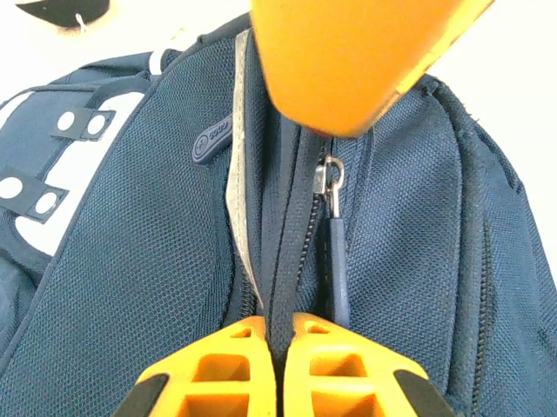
1. What depth does the camera see pixel (398,308) at? Use a full sentence.
The range from the camera to pixel (398,308) is 0.106 meters.
2. Need depth of pixel (471,332) from the camera. Use a full sentence.
The distance between the lens and pixel (471,332) is 0.103 meters.
3. What's the camera's distance to pixel (509,13)? Use a full sentence.
From the lens, pixel (509,13) is about 0.322 meters away.
4. Report the depth value at pixel (281,364). Use a full sentence.
The camera sees pixel (281,364) at a depth of 0.067 meters.
5. Out of pixel (182,297) and pixel (41,14), which is closer in? Use a full sentence.
Of pixel (182,297) and pixel (41,14), nearest the camera position is pixel (182,297).
6. How far is pixel (180,245) from where the picture was taken? Use a full sentence.
The estimated depth of pixel (180,245) from the camera is 0.128 meters.
7. need distance pixel (281,364) to pixel (182,297)
Use a full sentence.
Measured in 3D, the distance from pixel (281,364) to pixel (182,297) is 0.064 meters.
